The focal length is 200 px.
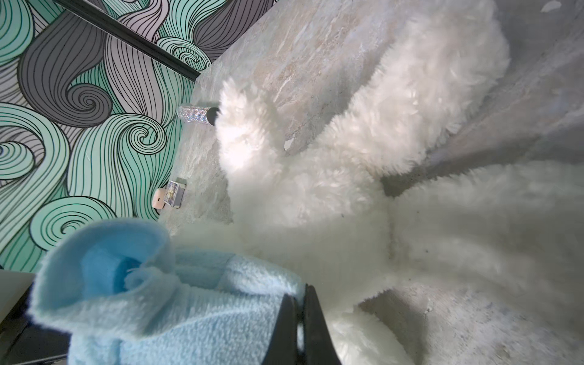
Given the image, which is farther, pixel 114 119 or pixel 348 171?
pixel 114 119

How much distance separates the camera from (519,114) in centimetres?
13.2

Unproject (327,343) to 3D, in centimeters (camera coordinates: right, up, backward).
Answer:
(0.8, -4.6, -6.1)

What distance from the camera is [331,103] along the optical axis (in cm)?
24.8

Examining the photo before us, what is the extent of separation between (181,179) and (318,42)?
0.493 m

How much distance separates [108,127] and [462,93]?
822mm

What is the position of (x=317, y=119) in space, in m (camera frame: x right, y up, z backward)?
(0.022, 0.070, -0.258)

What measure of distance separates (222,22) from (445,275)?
68.0 centimetres

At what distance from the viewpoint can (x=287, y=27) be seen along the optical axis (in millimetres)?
365

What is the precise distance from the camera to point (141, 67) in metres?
0.660

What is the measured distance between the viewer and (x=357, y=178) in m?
0.132

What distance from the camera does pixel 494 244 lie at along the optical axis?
12.0cm

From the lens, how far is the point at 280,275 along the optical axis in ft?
0.298

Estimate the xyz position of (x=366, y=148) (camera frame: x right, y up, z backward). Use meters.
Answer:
(0.045, 0.019, -0.139)

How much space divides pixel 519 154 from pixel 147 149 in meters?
0.837

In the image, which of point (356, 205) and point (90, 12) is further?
point (90, 12)

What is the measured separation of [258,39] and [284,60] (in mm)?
147

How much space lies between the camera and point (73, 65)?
0.556 metres

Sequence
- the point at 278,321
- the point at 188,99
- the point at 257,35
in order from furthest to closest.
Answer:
the point at 188,99
the point at 257,35
the point at 278,321

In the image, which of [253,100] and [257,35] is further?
[257,35]

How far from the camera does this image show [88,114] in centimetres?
57.4

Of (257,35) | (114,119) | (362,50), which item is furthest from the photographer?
(114,119)

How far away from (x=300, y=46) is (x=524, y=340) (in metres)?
0.370
